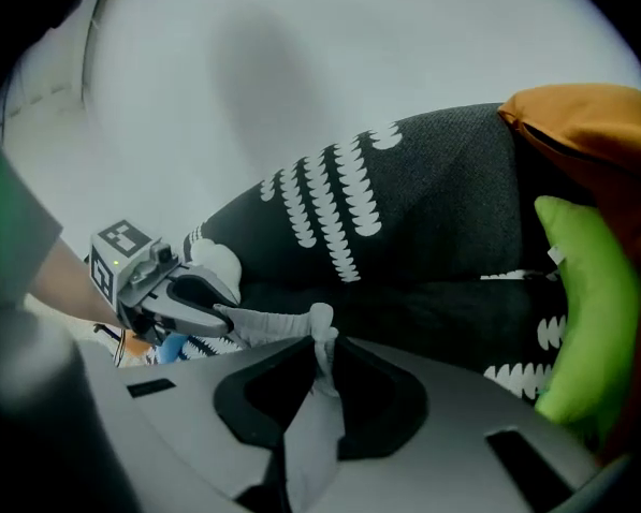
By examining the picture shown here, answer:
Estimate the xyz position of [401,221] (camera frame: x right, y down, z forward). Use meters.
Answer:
(0.126, -0.055, 0.234)

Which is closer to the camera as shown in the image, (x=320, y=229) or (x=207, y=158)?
(x=320, y=229)

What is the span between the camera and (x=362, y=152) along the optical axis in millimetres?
224

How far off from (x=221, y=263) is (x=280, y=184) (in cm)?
33.6

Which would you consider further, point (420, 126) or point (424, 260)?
point (424, 260)

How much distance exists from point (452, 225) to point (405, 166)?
11.2 centimetres

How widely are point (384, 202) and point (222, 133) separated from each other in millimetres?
461

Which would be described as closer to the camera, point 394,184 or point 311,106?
point 394,184

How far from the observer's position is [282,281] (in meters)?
0.46

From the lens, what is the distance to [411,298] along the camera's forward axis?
0.25 meters

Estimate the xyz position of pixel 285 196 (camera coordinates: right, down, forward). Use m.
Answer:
(-0.074, -0.124, 0.324)

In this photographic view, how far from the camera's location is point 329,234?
30.9cm

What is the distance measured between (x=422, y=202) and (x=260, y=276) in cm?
46.6

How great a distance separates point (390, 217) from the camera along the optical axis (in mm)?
240

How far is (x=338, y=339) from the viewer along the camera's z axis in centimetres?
9.9

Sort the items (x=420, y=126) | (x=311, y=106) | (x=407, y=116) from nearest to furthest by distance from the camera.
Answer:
(x=420, y=126) < (x=407, y=116) < (x=311, y=106)

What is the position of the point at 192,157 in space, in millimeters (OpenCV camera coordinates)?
(-447, -344, 432)

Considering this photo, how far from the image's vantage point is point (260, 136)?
12.82 inches

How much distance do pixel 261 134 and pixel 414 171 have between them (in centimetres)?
34.5

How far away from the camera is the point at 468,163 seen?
0.15 meters

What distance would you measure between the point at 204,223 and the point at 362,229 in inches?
25.20

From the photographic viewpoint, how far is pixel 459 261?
0.21 m

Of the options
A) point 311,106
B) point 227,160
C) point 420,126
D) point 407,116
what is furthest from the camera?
point 227,160
